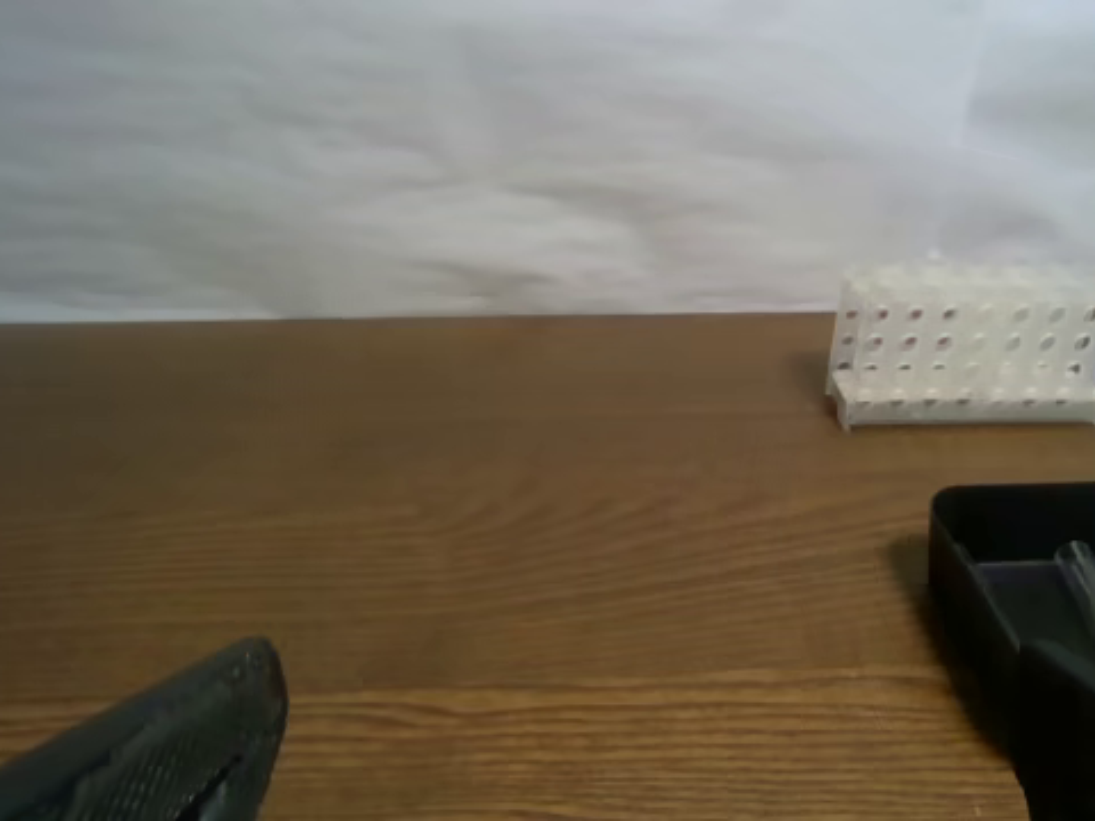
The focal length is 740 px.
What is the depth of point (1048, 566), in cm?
36.7
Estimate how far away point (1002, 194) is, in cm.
60.3
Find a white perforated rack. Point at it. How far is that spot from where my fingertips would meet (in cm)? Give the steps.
Where the fingertips would meet: pixel (641, 685), depth ≈ 9.7 cm
White perforated rack: pixel (970, 343), depth ≈ 45.7 cm
Forward = object depth − fingertip depth = 45.7 − 9.7 = 36.0 cm
Right of the fingertips ≈ 20.5 cm
Down from the fingertips ≈ -7.9 cm
Distance = √(forward² + right² + down²) = √(36.0² + 20.5² + (-7.9)²) = 42.2 cm
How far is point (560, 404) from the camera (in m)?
0.51
